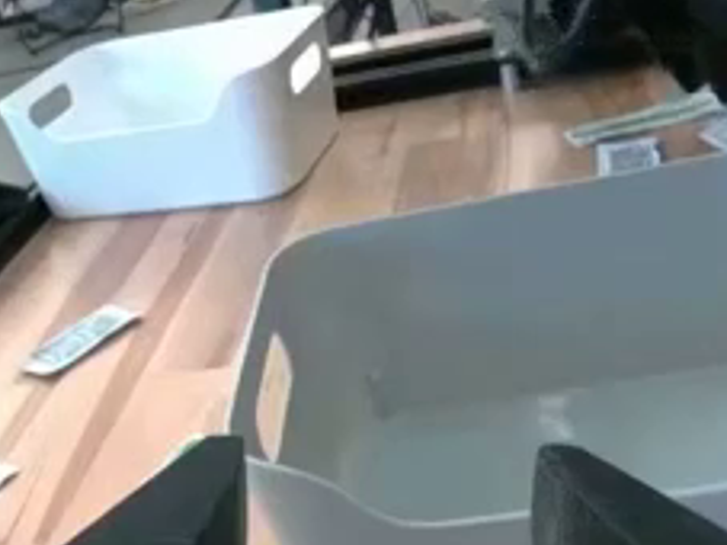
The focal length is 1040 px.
What's the z-distance of the spot at pixel [690, 280] from the camera?
(a) 14in
(b) 4in
(c) 7in
(d) 2in
a
What's the camera depth reading for the spot at pixel [715, 110]?
(a) 93in
(b) 47in
(c) 183in
(d) 24in
d
Checking: how far is the spot at pixel [443, 46] from the spot at pixel [690, 280]?
(a) 6in
(b) 18in
(c) 11in
b
Which one is less deep in the scene, the spot at pixel [443, 46] or the spot at pixel [581, 360]?
(a) the spot at pixel [443, 46]
(b) the spot at pixel [581, 360]
b
What distance is the spot at pixel [225, 245] from the camera at?
(a) 51in
(b) 113in
(c) 248in
(d) 23in
d
Roughly how far is the spot at pixel [328, 315] from the spot at pixel [581, 360] in the actual scene?
(a) 4in
(b) 6in
a
What's the depth to the spot at pixel [328, 315]?
(a) 8in
(b) 15in
(c) 4in
b
